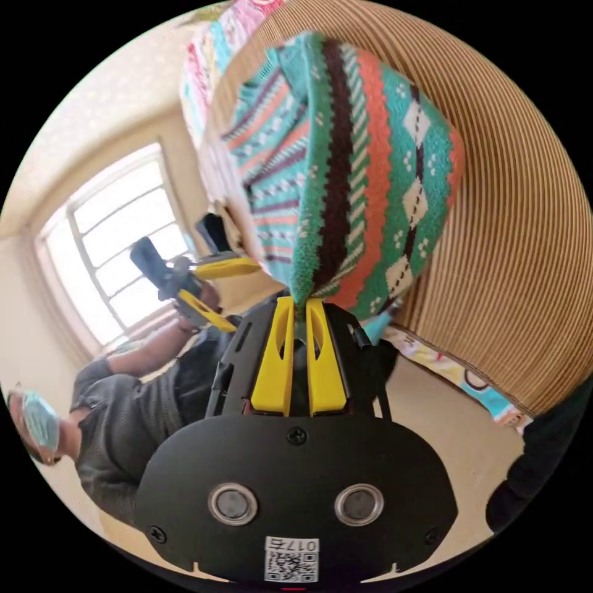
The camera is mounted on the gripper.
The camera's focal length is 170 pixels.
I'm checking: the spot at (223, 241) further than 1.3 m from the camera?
No
